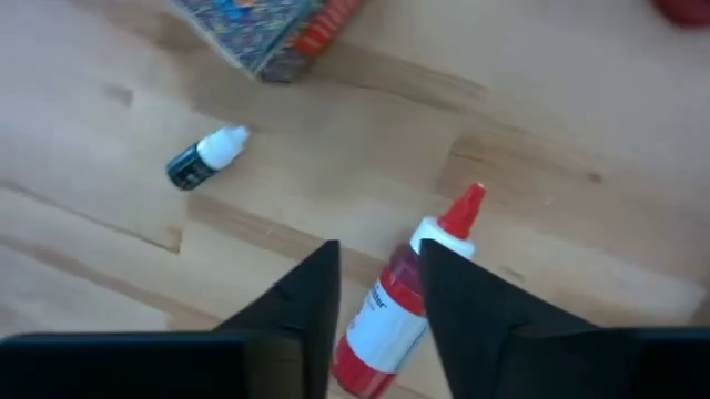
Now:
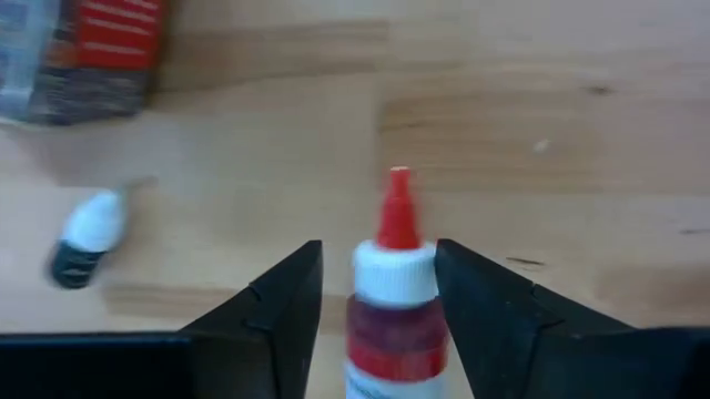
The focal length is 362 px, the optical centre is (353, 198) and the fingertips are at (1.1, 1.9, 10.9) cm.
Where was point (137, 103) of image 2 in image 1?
[295, 76]
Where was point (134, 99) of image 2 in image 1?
[296, 73]
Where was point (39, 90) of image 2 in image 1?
[273, 58]
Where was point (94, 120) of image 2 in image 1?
[274, 81]
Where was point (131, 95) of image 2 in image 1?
[297, 71]
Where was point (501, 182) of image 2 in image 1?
[516, 215]
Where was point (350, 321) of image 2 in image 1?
[392, 260]
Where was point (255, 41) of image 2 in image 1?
[387, 64]
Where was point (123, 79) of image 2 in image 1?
[303, 60]
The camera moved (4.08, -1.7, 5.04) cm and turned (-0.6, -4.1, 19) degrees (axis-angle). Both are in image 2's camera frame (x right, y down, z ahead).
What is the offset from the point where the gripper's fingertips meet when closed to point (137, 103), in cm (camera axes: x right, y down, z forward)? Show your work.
In image 1: (295, 76)
Lens distortion: small
With the camera's turn undone = (295, 76) rotated by (0.6, 4.1, -19) degrees = (284, 94)
Shift in x = 284 - 137 = 147 px
Pixels from centre = 284 - 353 = -69 px
Depth = (focal length · move right - pixels from centre · move ahead) / shift = (362 · 4.08 - (-69) · 5.04) / 147 = (1476.96 - (-347.76)) / 147 = 1824.72 / 147 = 12.4 cm
Right of the camera = (x - centre x) · depth / focal length = (137 - 353) · 12.4 / 362 = -7.4 cm
Down from the camera = (y - centre y) · depth / focal length = (103 - 198) · 12.4 / 362 = -3.3 cm
From the fingertips = (right, down, depth) - fingertips = (-7.4, -3.3, 12.4) - (1.1, 1.9, 10.9) = (-8.5, -5.2, 1.5) cm
Would closing now pinch that exact spot? no
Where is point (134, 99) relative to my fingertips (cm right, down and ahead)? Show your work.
In image 1: (296, 73)
Lens distortion: small
With the camera's turn undone = (296, 73) rotated by (0.6, 4.1, -19) degrees = (284, 91)
Shift in x = 284 - 134 = 150 px
Pixels from centre = 284 - 353 = -69 px
Depth = (focal length · move right - pixels from centre · move ahead) / shift = (362 · 4.08 - (-69) · 5.04) / 150 = (1476.96 - (-347.76)) / 150 = 1824.72 / 150 = 12.2 cm
Right of the camera = (x - centre x) · depth / focal length = (134 - 353) · 12.2 / 362 = -7.4 cm
Down from the camera = (y - centre y) · depth / focal length = (99 - 198) · 12.2 / 362 = -3.3 cm
From the fingertips = (right, down, depth) - fingertips = (-7.4, -3.3, 12.2) - (1.1, 1.9, 10.9) = (-8.5, -5.2, 1.3) cm
Would closing now pinch that exact spot? no
